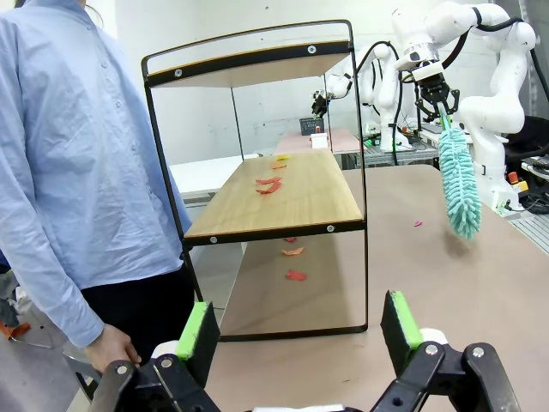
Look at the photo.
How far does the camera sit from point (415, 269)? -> 19.1 in
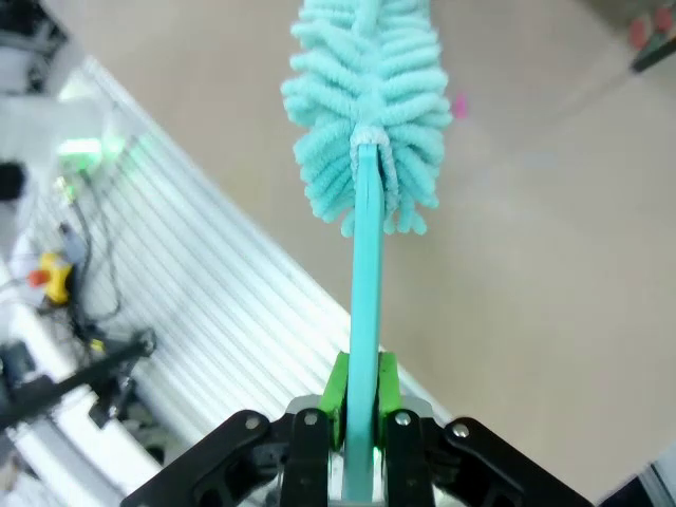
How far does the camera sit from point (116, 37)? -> 15.0 in
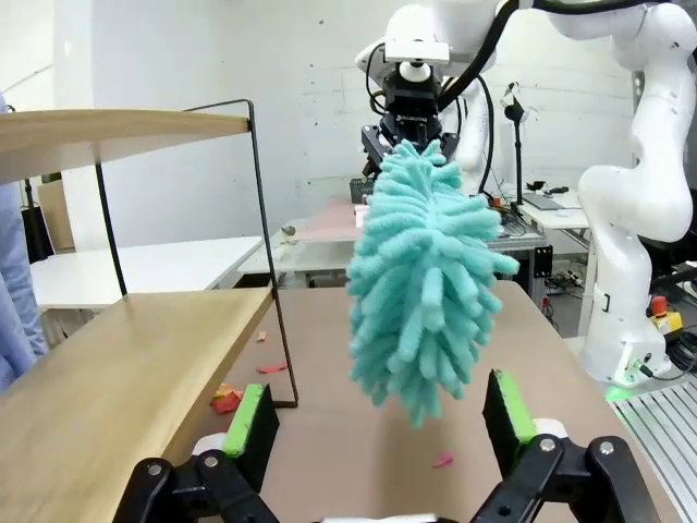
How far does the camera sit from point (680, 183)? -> 17.7 in
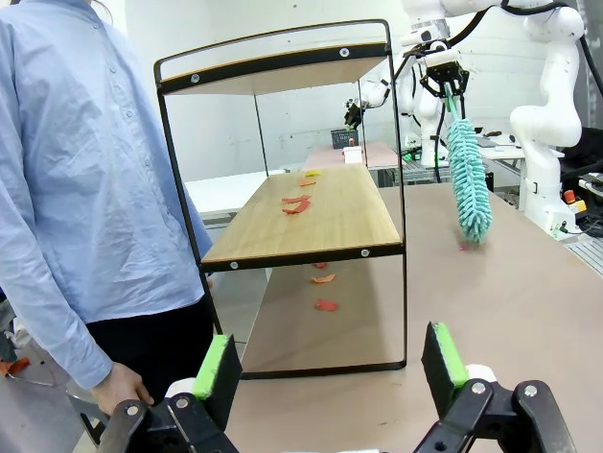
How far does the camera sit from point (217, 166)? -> 122.9 in
